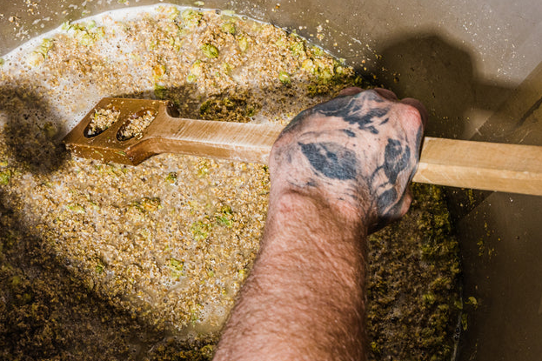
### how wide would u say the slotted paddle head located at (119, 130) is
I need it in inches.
approx. 3.4 in

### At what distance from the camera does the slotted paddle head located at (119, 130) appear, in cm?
approx. 83.5 cm

